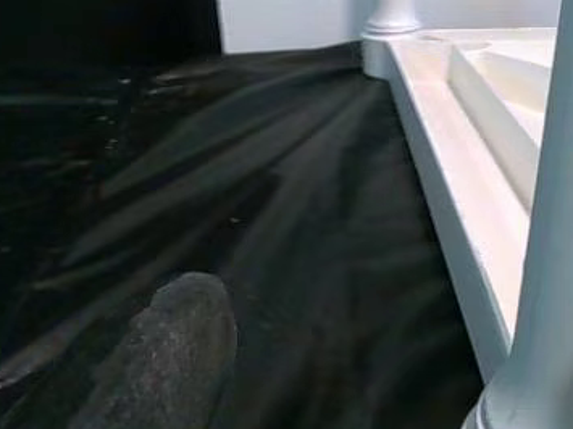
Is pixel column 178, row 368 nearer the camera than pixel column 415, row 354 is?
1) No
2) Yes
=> 2) Yes
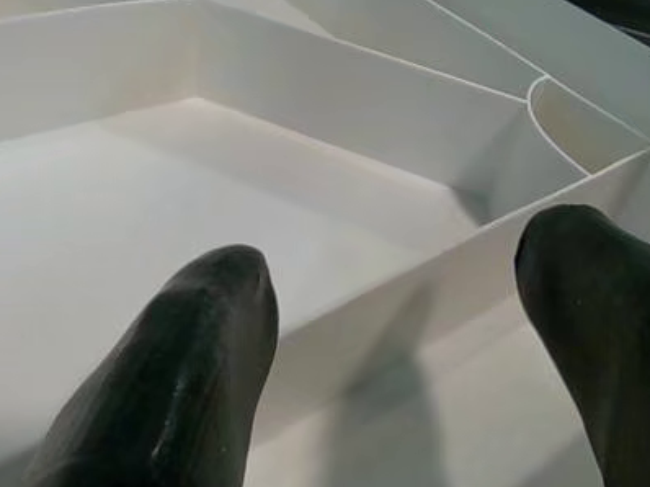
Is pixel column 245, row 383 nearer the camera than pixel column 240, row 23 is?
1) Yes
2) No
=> 1) Yes
